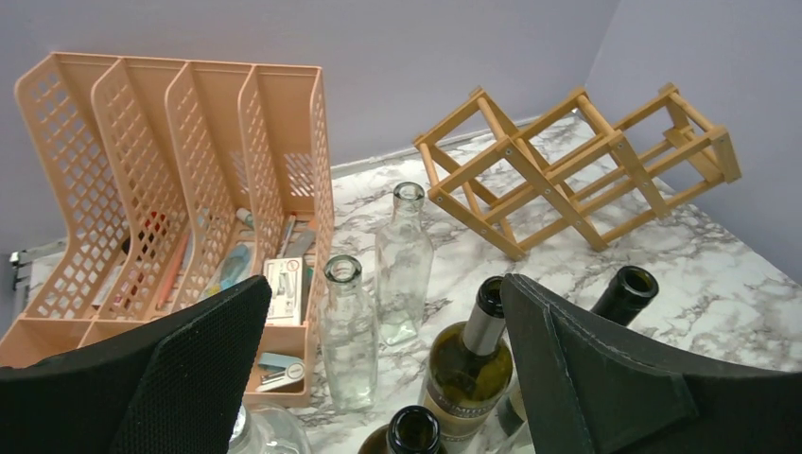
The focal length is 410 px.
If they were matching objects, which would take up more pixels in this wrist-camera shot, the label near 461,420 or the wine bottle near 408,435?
the wine bottle
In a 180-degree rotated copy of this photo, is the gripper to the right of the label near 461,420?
yes
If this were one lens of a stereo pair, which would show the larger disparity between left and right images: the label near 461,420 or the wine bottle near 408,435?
the wine bottle
